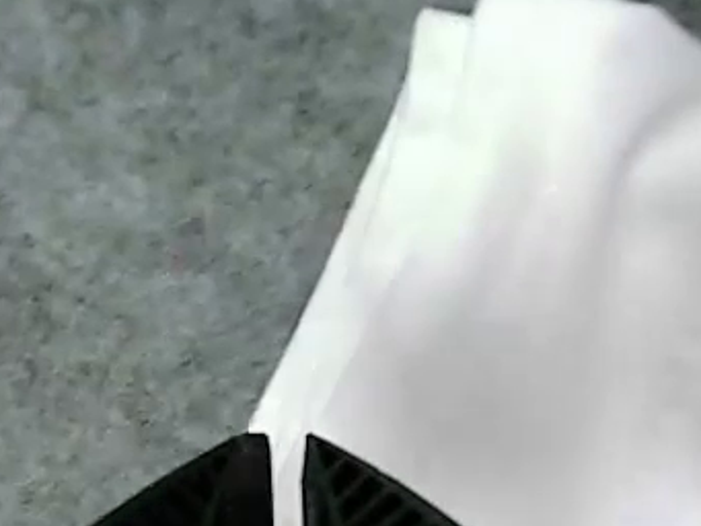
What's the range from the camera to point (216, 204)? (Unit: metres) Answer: It's 0.141 m away.
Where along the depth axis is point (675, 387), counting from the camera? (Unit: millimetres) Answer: Roughly 150 mm.
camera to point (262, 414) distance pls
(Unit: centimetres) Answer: Around 15.1 cm.
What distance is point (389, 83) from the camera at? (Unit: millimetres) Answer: Roughly 138 mm from the viewpoint.
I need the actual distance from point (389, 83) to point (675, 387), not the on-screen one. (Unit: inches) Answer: Approximately 2.6 in.
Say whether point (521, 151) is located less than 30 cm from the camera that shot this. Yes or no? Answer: Yes.
